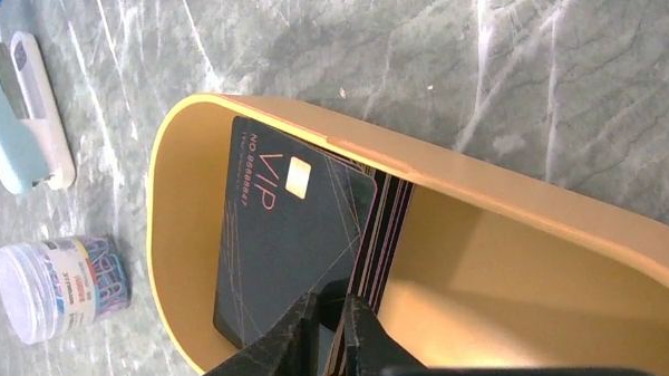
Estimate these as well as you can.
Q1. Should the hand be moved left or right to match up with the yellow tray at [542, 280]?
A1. right

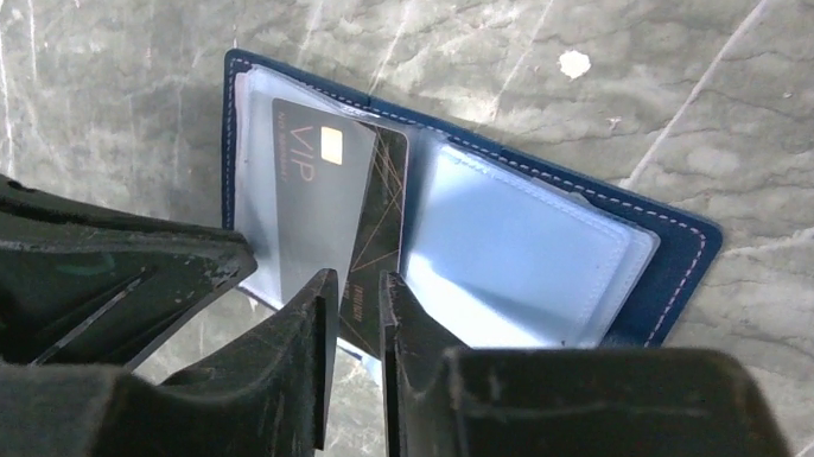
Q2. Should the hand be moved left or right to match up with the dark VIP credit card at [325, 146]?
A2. left

